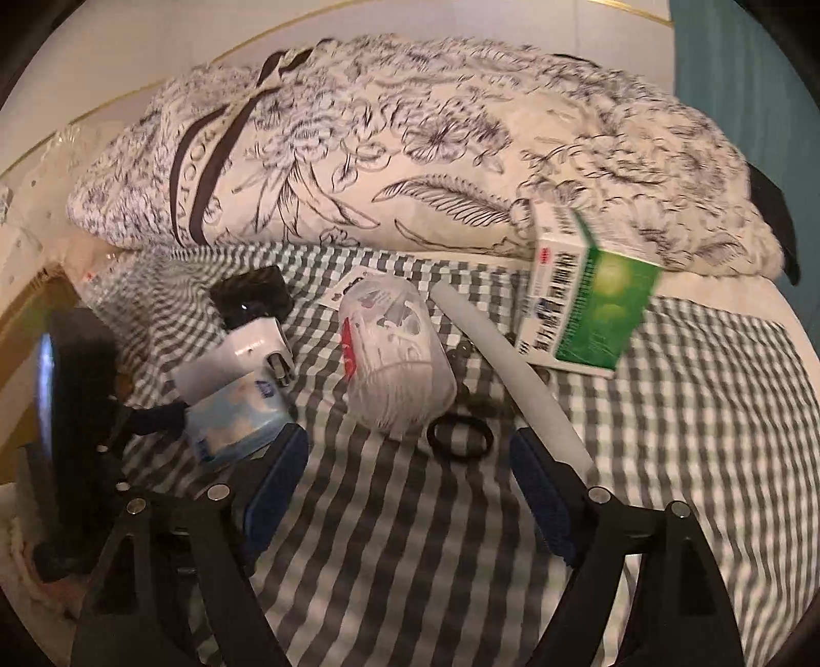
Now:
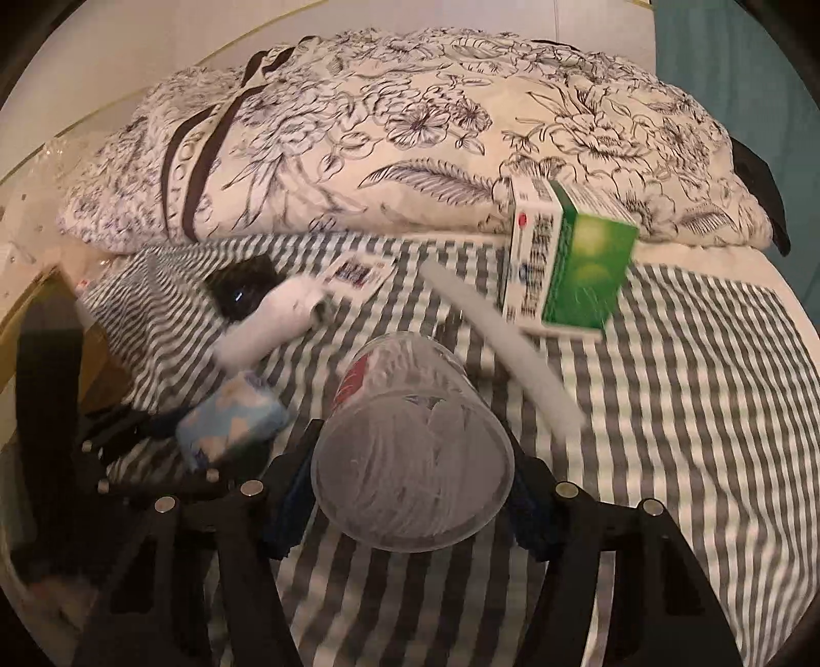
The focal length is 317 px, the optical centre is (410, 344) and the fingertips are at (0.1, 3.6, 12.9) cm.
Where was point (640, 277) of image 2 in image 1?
[654, 312]
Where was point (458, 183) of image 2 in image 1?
[475, 203]
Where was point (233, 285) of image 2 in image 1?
[240, 294]
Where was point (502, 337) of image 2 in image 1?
[514, 371]
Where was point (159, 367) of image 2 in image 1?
[161, 375]
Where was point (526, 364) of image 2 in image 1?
[536, 400]
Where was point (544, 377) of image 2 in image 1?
[553, 414]
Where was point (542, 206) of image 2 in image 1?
[564, 241]
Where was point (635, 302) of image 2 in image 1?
[647, 337]
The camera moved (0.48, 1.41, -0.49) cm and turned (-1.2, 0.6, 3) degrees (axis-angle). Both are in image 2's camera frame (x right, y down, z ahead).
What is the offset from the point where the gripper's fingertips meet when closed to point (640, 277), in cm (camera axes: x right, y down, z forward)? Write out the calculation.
Same point in image 1: (654, 312)
Lens distortion: too large to triangulate
Depth ≈ 22.5 cm
Right of the camera ≈ 20.8 cm
Down from the camera ≈ -6.0 cm
Offset = (right, down, depth) − fingertips = (20.8, -6.0, 22.5) − (0.1, 3.6, 12.9) = (20.7, -9.6, 9.6) cm
Between the fingers? no
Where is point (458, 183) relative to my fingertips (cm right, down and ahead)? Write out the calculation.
Same point in image 1: (475, 203)
Lens distortion: too large to triangulate
Depth ≈ 28.8 cm
Right of the camera ≈ 4.9 cm
Down from the camera ≈ -16.2 cm
Offset = (right, down, depth) − fingertips = (4.9, -16.2, 28.8) − (0.1, 3.6, 12.9) = (4.8, -19.8, 15.9) cm
Between the fingers? no
